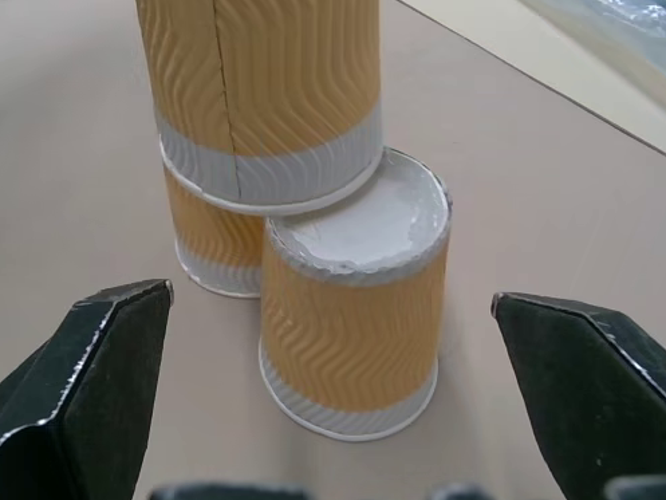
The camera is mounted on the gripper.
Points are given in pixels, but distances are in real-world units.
Point x=582, y=463 and point x=563, y=122 sit about 10.8 inches from each other.
The z-distance from the camera to point x=311, y=361 is 6.4 inches.
The distance from the camera to point x=559, y=448 comes out to 3.3 inches.
Of point x=247, y=414 and point x=563, y=122, the camera is closer to point x=247, y=414.
With point x=582, y=463 set to zero depth, point x=618, y=50 sits at 10.6 inches.
The segment joining point x=618, y=50 and point x=559, y=448 has a length of 13.3 inches.
The distance from the camera to point x=259, y=329 comes out to 8.6 inches.
A string stretched from point x=259, y=329 to point x=311, y=361 would measure 2.4 inches.
